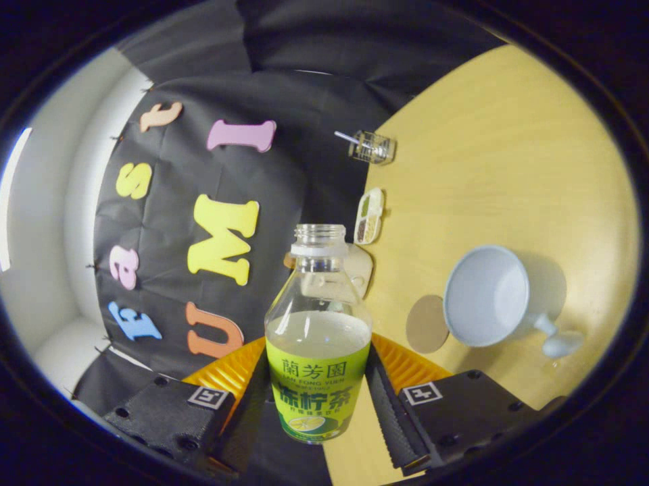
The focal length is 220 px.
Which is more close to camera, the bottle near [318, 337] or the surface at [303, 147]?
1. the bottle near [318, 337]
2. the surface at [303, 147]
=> 1.
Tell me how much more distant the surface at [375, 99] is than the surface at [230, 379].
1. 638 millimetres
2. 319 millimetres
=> 1.
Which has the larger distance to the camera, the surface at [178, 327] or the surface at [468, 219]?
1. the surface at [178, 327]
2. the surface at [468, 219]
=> 1.
